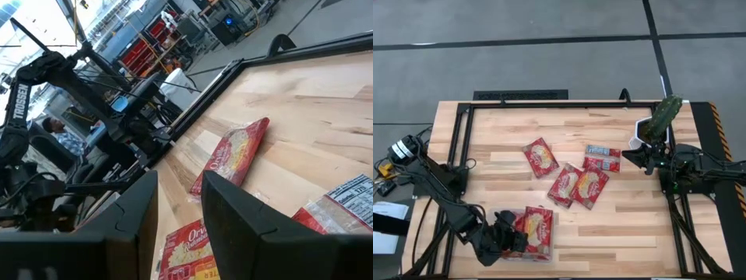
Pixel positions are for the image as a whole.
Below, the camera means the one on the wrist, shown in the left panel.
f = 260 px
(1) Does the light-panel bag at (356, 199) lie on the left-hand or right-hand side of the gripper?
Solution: right
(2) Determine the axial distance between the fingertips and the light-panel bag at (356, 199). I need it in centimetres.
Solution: 10.3 centimetres
